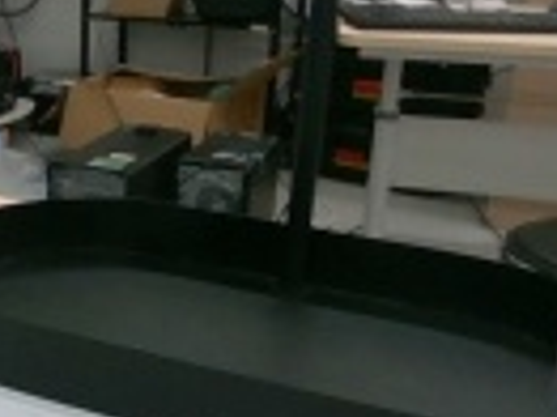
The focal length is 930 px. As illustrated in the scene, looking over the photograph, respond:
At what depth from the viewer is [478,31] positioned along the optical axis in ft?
5.182

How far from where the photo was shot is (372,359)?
407 mm

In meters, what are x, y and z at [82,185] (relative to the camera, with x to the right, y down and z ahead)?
(-0.366, -0.044, 1.715)

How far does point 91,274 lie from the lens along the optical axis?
45.7cm

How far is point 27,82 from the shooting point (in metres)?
3.385

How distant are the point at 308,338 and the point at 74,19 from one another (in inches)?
128.09

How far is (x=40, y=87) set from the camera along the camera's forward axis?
131.58 inches

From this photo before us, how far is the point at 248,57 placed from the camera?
336.4cm

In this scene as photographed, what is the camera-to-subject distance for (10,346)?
33.7cm

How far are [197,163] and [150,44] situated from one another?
5.555ft

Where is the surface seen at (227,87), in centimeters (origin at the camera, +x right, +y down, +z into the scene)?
(-16.2, -36.7, 285.2)

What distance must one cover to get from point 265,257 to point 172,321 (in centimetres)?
6.8

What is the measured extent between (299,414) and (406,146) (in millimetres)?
1667

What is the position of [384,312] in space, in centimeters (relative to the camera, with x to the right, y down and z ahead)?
(4.6, 4.8, 45.2)

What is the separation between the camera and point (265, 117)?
298.7cm

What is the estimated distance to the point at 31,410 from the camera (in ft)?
1.082
